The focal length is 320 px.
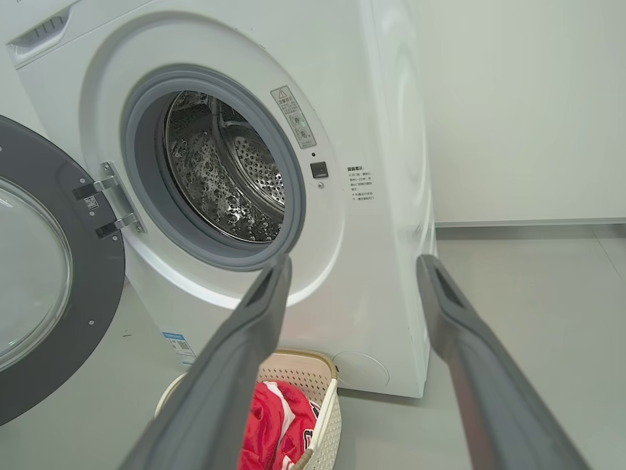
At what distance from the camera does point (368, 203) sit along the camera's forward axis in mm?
406

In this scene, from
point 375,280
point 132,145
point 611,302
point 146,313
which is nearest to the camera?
point 375,280

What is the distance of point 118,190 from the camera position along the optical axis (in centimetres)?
59.3

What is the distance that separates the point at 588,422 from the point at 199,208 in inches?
30.86

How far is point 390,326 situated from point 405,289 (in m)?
0.074

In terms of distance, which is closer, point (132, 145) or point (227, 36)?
point (227, 36)

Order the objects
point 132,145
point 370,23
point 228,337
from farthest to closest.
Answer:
point 132,145 → point 370,23 → point 228,337

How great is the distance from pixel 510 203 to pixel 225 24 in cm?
87.8

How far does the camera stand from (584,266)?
30.79 inches

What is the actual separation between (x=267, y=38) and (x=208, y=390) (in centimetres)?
39.5

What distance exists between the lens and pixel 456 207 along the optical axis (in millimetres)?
982

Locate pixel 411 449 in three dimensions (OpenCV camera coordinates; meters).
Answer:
(0.162, 0.358, 0.492)

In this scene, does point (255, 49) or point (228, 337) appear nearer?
point (228, 337)

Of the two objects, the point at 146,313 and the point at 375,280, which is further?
the point at 146,313

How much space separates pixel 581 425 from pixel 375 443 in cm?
33.7

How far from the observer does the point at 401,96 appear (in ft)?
1.605

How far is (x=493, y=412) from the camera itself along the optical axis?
0.055m

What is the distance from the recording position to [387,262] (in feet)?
1.422

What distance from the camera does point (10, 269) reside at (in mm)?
454

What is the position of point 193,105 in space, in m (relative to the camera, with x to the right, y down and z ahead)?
(-0.204, -0.221, 0.581)

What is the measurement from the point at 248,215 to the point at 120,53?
0.301 m

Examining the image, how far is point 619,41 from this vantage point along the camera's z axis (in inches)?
26.29

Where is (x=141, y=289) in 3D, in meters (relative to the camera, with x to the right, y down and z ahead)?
(-0.357, 0.114, 0.682)
